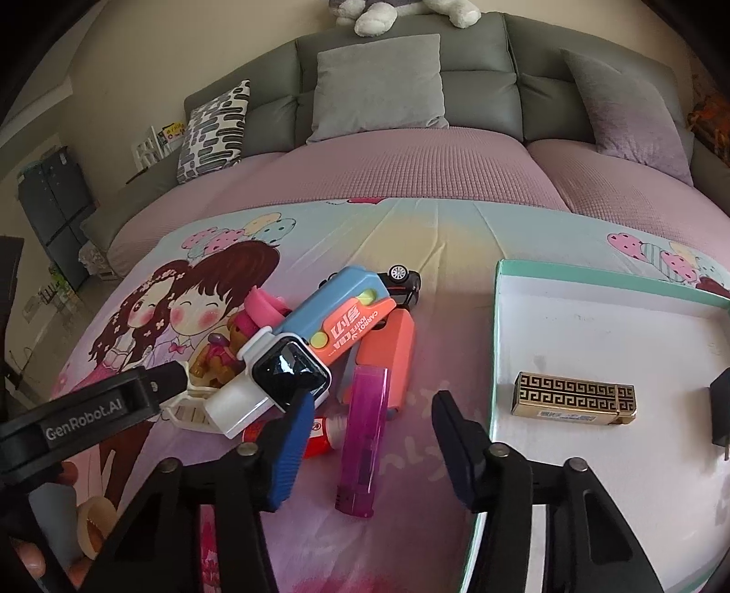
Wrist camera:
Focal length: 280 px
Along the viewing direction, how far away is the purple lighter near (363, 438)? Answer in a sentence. It's about 5.3 in away.
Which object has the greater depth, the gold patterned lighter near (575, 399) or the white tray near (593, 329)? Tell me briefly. The white tray, by depth.
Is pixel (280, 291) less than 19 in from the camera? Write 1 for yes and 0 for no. 1
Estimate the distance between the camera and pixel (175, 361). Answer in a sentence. The camera is 5.4 in from pixel (175, 361).
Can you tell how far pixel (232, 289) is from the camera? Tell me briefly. Estimated at 10.4 in.
